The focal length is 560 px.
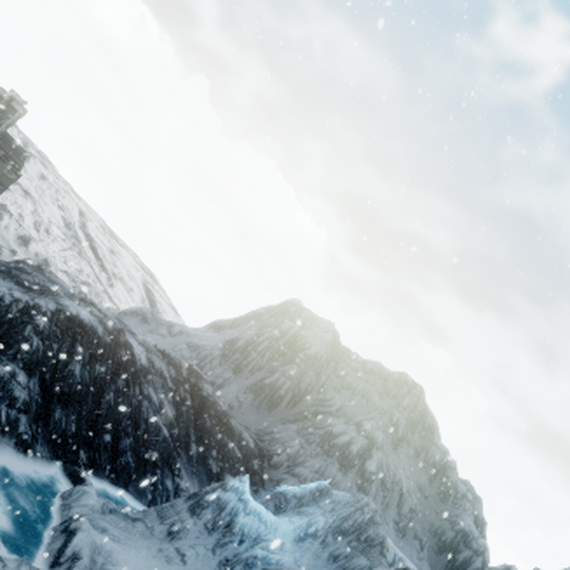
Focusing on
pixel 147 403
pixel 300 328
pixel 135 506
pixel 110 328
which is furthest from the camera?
pixel 300 328

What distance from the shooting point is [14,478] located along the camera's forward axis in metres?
12.3

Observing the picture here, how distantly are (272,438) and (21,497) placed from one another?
19.8m

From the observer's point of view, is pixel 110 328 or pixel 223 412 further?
pixel 223 412

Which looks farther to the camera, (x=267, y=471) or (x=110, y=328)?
(x=267, y=471)

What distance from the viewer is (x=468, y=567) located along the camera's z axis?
33910mm

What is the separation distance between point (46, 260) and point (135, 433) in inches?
584

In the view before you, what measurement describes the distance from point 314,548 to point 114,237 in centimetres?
5539

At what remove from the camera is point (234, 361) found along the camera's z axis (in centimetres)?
3535

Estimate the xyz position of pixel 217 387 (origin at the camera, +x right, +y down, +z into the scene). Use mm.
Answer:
(-4112, 5737, 33849)

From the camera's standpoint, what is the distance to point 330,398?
3589cm

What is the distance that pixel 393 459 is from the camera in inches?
1381

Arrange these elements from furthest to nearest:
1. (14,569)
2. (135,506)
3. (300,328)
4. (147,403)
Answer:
(300,328) > (147,403) > (135,506) > (14,569)

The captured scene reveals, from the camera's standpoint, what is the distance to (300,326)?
39.6 metres

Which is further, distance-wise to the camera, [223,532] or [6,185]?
[6,185]

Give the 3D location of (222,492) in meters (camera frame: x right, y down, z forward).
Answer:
(-1.52, 4.65, 13.83)

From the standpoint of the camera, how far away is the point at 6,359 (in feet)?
45.4

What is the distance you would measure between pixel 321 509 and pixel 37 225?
1117 inches

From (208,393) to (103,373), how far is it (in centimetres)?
945

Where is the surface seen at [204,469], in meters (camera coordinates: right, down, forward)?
(-3.28, 7.05, 23.36)

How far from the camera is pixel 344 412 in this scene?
3514cm

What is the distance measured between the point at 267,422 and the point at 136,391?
1437cm

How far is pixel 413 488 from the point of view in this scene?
35881 millimetres
